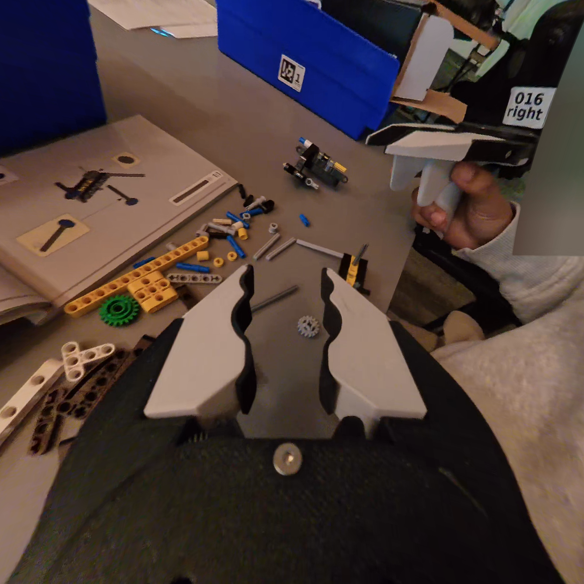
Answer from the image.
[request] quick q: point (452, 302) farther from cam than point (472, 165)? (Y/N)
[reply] Y
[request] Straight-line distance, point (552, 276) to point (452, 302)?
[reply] approx. 1229 millimetres
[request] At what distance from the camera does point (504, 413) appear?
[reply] approx. 162 millimetres
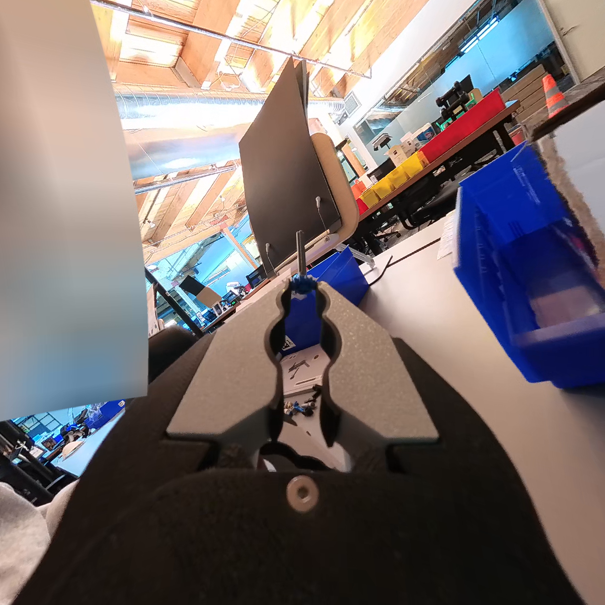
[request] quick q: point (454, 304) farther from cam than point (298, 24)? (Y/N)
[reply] N
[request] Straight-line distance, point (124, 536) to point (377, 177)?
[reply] approx. 2607 millimetres
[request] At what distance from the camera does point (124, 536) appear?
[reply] approx. 44 millimetres
